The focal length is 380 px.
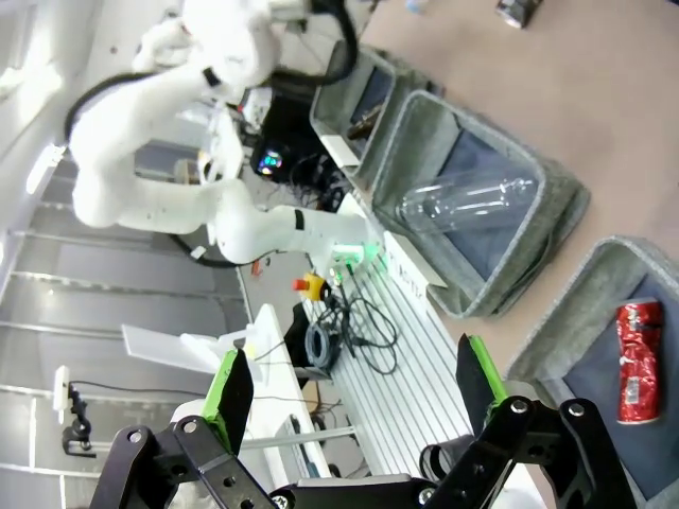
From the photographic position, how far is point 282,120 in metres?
2.01

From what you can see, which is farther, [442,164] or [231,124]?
[231,124]

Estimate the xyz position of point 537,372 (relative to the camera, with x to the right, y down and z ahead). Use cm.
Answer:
(24.1, 13.6, 41.7)

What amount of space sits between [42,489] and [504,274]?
3.21 metres

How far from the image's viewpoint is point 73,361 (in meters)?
2.83

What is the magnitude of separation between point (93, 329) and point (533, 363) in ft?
12.62

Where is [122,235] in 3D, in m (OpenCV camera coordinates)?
(-2.568, -0.301, 4.083)

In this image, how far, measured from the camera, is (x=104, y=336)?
3208 mm

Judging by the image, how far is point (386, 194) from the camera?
641 millimetres

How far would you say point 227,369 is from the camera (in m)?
0.12

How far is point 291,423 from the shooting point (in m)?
1.04

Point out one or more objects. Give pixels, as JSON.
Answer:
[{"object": "clear bottle", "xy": [468, 206]}]

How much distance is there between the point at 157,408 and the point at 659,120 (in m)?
3.64

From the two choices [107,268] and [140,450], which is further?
[107,268]

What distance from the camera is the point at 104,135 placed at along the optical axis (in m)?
0.50

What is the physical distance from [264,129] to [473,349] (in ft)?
6.87

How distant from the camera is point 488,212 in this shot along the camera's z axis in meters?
0.53

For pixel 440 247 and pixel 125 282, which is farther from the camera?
pixel 125 282
